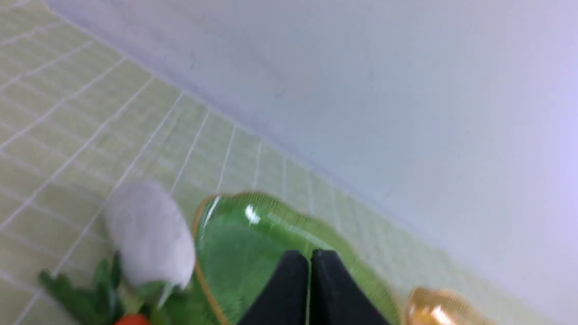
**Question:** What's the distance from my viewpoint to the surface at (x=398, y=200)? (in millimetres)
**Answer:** Approximately 843 millimetres.

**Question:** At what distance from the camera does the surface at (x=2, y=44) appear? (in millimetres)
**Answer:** It's about 536 millimetres away.

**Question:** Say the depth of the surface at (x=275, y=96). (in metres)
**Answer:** Roughly 0.750 metres from the viewpoint.

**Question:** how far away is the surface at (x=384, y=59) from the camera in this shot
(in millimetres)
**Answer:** Maybe 723 millimetres.

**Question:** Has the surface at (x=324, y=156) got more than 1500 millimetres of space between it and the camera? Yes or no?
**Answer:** no

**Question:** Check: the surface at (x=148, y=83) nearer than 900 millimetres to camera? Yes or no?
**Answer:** yes

